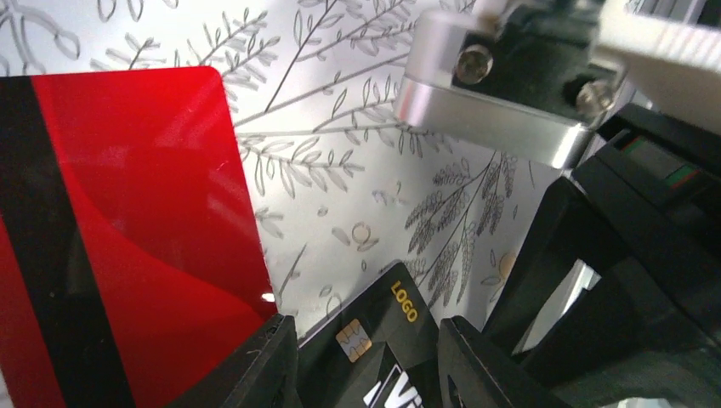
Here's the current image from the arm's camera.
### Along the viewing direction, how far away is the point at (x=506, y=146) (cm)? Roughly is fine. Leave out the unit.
7

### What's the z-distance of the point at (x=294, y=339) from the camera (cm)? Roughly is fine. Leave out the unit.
10

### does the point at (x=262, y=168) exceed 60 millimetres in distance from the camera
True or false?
True

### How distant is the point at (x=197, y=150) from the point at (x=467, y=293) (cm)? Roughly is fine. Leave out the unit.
10

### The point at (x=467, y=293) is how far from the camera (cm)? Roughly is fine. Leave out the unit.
13

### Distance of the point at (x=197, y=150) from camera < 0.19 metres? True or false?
True

